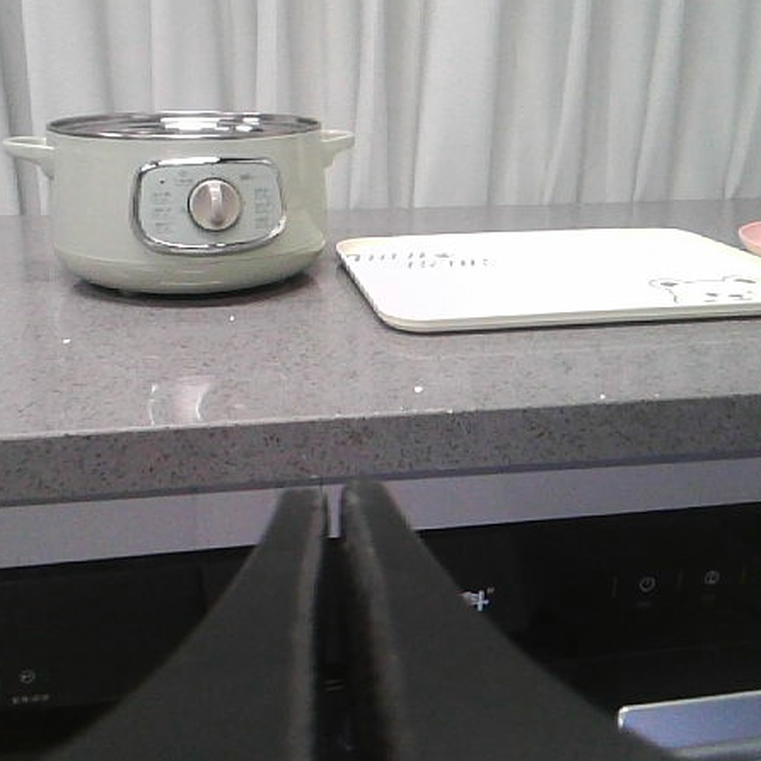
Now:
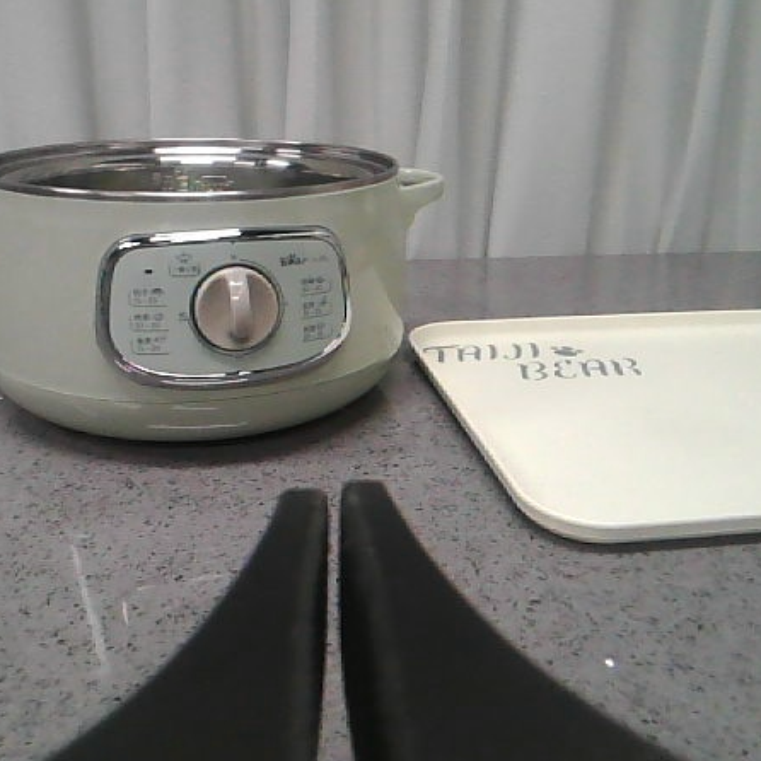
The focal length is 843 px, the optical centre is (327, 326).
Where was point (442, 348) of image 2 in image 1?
[359, 255]
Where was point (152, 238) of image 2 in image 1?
[163, 162]
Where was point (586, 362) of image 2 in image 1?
[454, 260]
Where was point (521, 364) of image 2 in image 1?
[410, 261]
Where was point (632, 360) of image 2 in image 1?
[487, 259]
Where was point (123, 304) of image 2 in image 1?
[147, 202]
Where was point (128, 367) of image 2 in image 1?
[150, 241]
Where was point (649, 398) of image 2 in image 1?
[485, 276]
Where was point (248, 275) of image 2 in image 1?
[221, 185]
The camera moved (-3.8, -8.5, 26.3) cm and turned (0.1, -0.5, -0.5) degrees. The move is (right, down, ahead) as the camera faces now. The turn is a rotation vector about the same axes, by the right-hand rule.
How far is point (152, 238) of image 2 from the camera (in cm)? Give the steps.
Match in image 1: (163, 162)
Lens distortion: small
With the camera's turn undone = (163, 162) rotated by (-0.1, 0.5, 0.5) degrees = (172, 162)
Parallax in y = 162 − 238 = -76 px
Pixels from centre = 162 − 326 = -164 px
Depth = (focal length × move down − pixels from centre × move ahead) ÷ parallax = (843 × (-8.5) − (-164) × 26.3) ÷ (-76) = (-7165.5 − (-4313.2)) ÷ (-76) = -2852.3 ÷ (-76) = 37.5 cm
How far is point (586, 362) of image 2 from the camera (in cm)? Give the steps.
Match in image 1: (454, 260)
Lens distortion: small
With the camera's turn undone = (454, 260) rotated by (-0.1, 0.5, 0.5) degrees = (462, 263)
Parallax in x = 462 − 586 = -124 px
Pixels from centre = 462 − 327 = 135 px
Depth = (focal length × move right − pixels from centre × move ahead) ÷ parallax = (843 × (-3.8) − 135 × 26.3) ÷ (-124) = (-3203.4 − 3550.5) ÷ (-124) = -6753.9 ÷ (-124) = 54.5 cm
